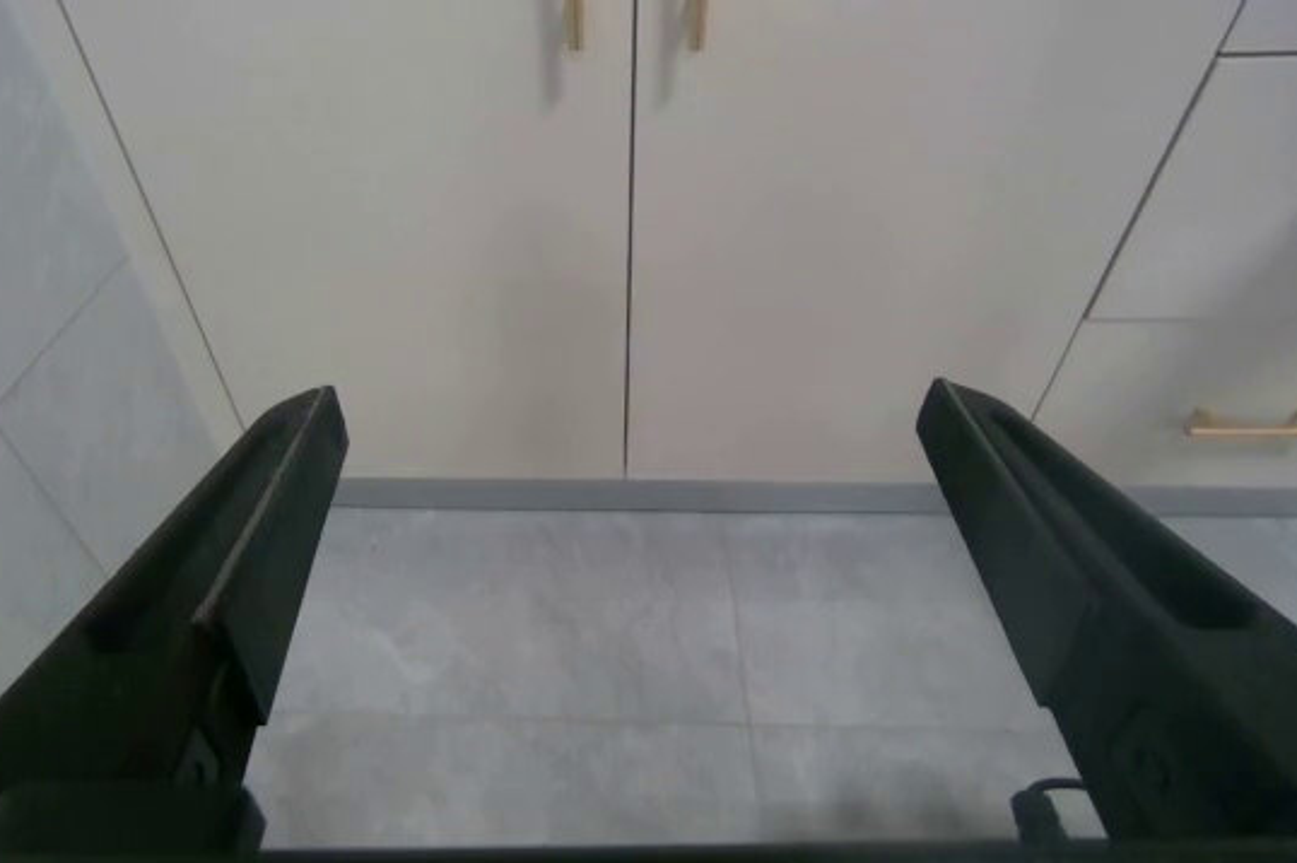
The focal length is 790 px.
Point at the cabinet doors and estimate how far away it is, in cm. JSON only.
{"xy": [413, 218], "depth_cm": 66.3}
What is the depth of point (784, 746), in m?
0.797
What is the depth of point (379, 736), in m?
0.824
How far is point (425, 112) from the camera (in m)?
0.595
